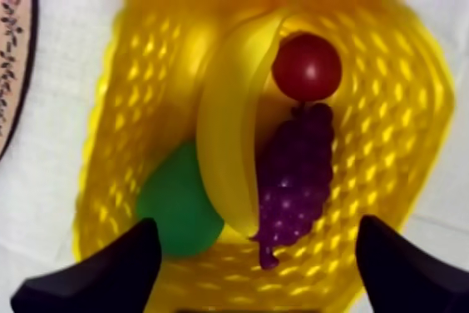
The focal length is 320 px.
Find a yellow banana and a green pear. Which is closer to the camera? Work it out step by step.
Yellow banana: at (227, 136), depth: about 17.4 cm
Green pear: at (175, 204), depth: about 19.9 cm
Comparison: 17.4 < 19.9
Answer: yellow banana
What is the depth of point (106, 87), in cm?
11.3
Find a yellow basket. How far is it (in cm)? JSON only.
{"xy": [399, 125], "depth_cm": 20.1}
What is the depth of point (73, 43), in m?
0.20
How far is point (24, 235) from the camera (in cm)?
23.3
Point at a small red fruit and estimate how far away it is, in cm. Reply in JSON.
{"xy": [307, 67], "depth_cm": 19.8}
